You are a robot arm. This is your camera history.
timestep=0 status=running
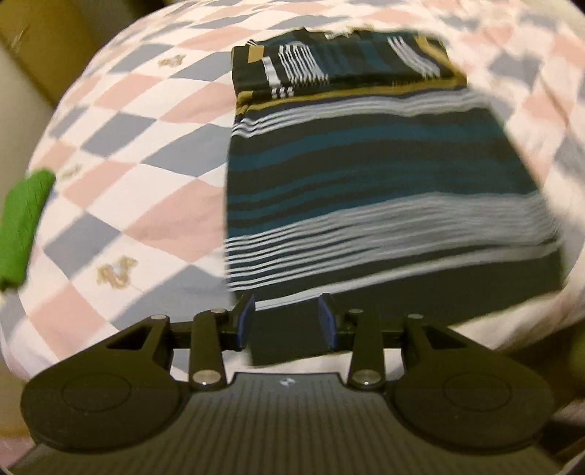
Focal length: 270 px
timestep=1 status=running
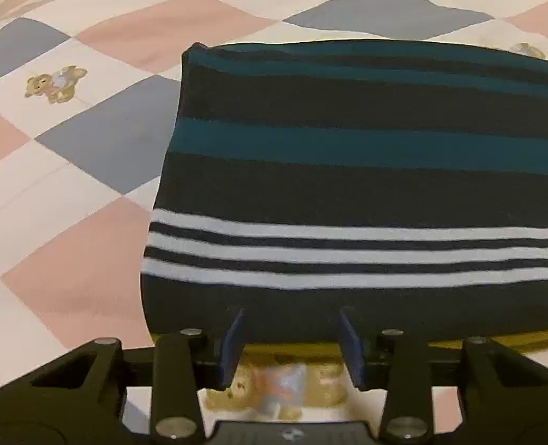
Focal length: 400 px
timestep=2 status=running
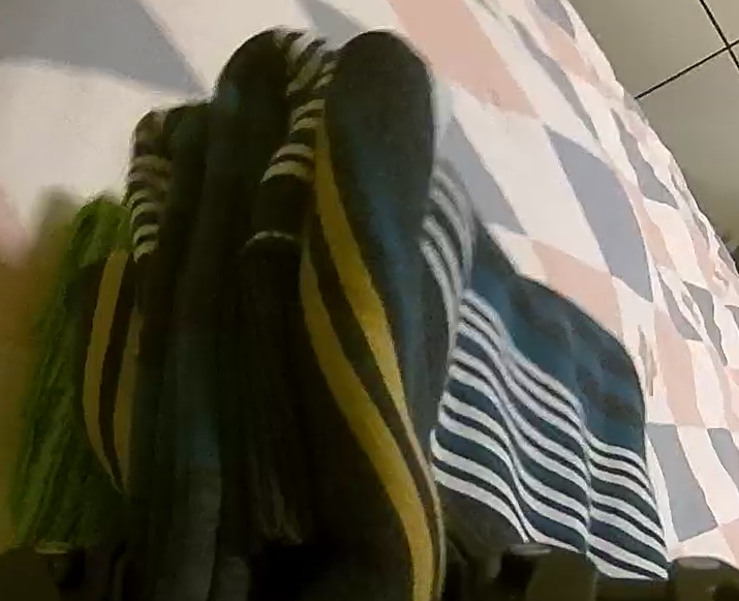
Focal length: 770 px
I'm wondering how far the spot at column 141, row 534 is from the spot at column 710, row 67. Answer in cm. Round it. about 247 cm
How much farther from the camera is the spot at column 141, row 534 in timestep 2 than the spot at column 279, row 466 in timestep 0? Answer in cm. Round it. 6 cm
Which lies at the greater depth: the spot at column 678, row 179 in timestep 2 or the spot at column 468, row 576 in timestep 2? the spot at column 678, row 179 in timestep 2
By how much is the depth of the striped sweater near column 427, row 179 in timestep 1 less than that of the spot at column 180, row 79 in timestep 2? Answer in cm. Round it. 9 cm
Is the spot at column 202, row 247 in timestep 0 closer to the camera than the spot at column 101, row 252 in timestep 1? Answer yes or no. no
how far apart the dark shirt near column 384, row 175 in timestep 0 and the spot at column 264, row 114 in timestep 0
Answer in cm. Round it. about 22 cm
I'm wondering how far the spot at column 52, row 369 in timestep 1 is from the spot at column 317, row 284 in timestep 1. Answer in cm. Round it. about 15 cm
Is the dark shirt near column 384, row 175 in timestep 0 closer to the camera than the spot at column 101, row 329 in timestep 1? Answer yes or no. no
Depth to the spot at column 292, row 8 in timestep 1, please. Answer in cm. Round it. about 39 cm
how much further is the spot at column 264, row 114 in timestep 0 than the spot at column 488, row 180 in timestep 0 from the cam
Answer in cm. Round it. about 12 cm
